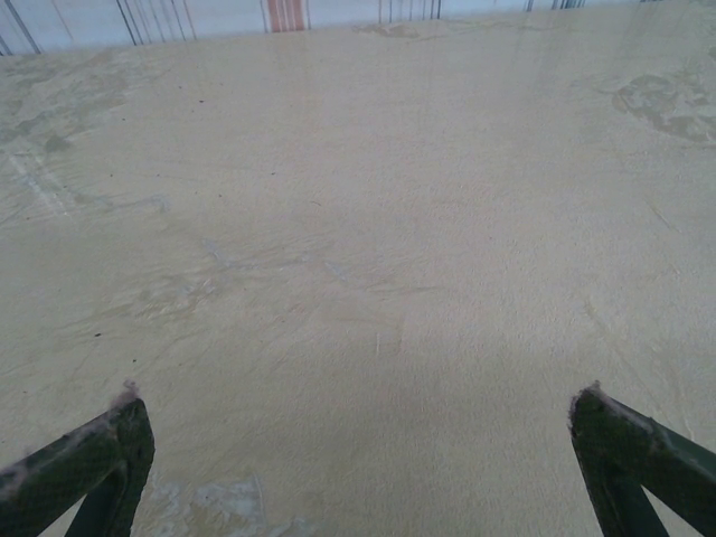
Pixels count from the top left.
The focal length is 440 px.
Does pixel (176, 440) appear deeper in the image than pixel (524, 64)?
a) No b) Yes
Answer: a)
Pixel (669, 142) is how far from the camera?
a) 100.0 cm b) 12.7 cm c) 25.2 cm d) 50.3 cm
Answer: c)
Which is at a greater distance from the camera, pixel (250, 220) or pixel (534, 276)?
a) pixel (250, 220) b) pixel (534, 276)
Answer: a)
From the viewpoint of this shot, is pixel (458, 222) under 42 cm away?
a) Yes b) No
Answer: a)
I'd like the distance from the camera to pixel (651, 210).
a) 21.9 cm b) 12.1 cm
Answer: a)
Tell me the distance between pixel (458, 222) and pixel (534, 276).
a) 6.8 cm b) 4.6 cm
Answer: b)
How far are pixel (524, 64) and pixel (250, 220) from each other?
a) 14.2 cm b) 23.5 cm
Answer: b)
